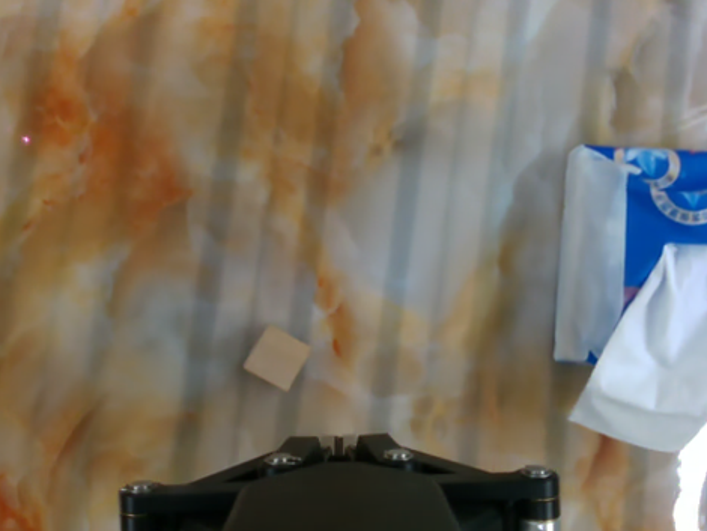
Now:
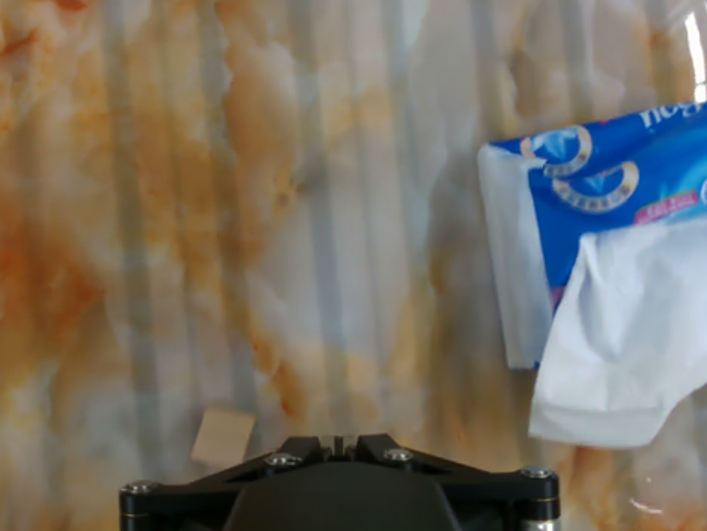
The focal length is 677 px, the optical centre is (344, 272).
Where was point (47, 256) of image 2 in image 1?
[142, 145]
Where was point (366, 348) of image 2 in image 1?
[423, 309]
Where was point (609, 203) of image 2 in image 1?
[700, 219]
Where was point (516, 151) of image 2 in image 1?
[610, 157]
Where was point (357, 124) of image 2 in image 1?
[463, 97]
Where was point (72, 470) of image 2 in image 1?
[116, 357]
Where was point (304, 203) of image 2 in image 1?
[396, 159]
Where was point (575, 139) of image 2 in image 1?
[665, 160]
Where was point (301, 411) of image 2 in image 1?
[349, 354]
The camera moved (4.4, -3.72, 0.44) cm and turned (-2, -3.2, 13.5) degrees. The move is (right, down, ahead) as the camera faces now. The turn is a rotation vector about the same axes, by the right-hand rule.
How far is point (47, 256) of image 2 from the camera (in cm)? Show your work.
Same point in image 1: (142, 145)
Lens distortion: small
Corrected for the turn = (142, 145) rotated by (2, 3.2, -13.5) degrees = (155, 169)
Shift in x = 155 - 47 = 108 px
Pixels from centre = 155 - 344 = -189 px
Depth = (focal length * move right - pixels from centre * move ahead) / shift = (677 * 4.4 - (-189) * 0.44) / 108 = (2978.8 - (-83.16)) / 108 = 3061.96 / 108 = 28.4 cm
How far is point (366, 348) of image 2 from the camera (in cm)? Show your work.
Same point in image 1: (423, 309)
Lens distortion: small
Corrected for the turn = (423, 309) rotated by (2, 3.2, -13.5) degrees = (465, 262)
Shift in x = 465 - 366 = 99 px
Pixels from centre = 465 - 344 = 121 px
Depth = (focal length * move right - pixels from centre * move ahead) / shift = (677 * 4.4 - 121 * 0.44) / 99 = (2978.8 - 53.24) / 99 = 2925.56 / 99 = 29.6 cm
